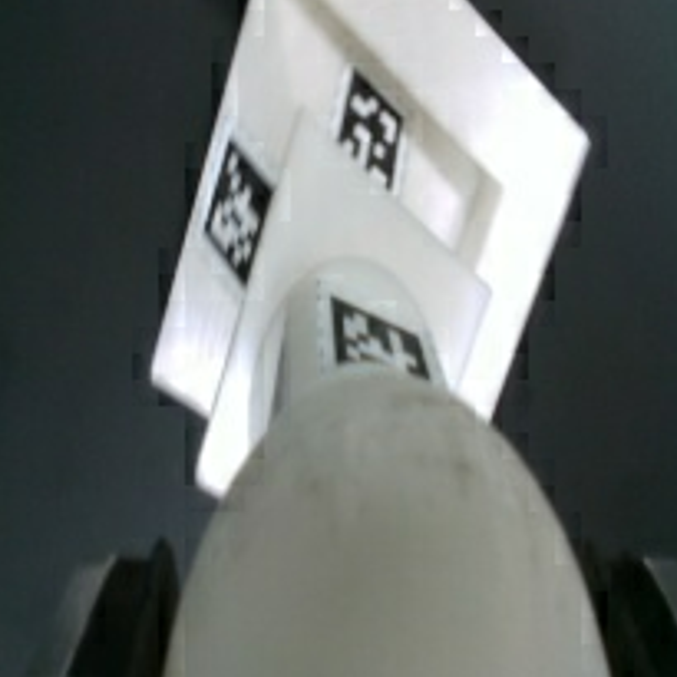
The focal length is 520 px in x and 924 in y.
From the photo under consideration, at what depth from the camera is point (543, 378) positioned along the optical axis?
0.21 metres

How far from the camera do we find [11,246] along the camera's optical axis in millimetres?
184

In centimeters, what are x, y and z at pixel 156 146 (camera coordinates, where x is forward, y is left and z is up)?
(18.2, 6.3, 3.7)

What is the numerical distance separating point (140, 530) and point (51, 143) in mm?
85

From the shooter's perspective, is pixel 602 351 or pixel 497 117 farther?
pixel 602 351

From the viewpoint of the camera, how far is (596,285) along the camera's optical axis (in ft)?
0.66

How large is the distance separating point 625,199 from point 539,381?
0.164 feet

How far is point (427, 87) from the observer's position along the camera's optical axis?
15.8 cm

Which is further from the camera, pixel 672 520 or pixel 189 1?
pixel 672 520

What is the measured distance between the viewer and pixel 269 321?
0.14m

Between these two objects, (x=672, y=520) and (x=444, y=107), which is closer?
(x=444, y=107)

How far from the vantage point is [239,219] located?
0.17 m

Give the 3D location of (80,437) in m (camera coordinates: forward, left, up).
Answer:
(0.196, 0.095, -0.021)

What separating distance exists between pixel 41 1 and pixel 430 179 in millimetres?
134

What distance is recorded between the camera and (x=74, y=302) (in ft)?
0.62

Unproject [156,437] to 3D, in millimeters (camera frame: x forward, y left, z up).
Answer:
(198, 68, -21)

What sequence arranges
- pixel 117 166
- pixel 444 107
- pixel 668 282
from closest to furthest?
pixel 444 107
pixel 117 166
pixel 668 282

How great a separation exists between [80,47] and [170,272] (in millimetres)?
50

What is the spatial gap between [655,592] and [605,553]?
155mm

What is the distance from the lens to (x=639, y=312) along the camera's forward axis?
0.20 meters

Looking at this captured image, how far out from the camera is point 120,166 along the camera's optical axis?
7.17 inches

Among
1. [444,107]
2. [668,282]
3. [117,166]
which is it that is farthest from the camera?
[668,282]

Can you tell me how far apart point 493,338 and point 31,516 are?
173 millimetres
